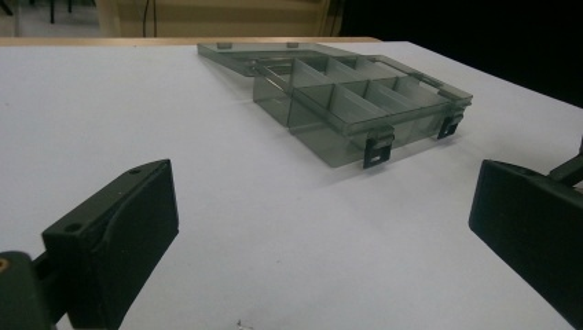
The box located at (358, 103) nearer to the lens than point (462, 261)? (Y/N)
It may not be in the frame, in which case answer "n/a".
N
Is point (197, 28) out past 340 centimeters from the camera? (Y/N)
N
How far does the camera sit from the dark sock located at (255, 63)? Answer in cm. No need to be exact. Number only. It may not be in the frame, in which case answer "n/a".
n/a
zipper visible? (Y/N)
N
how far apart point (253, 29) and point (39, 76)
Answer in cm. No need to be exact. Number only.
154
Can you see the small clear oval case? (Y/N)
N
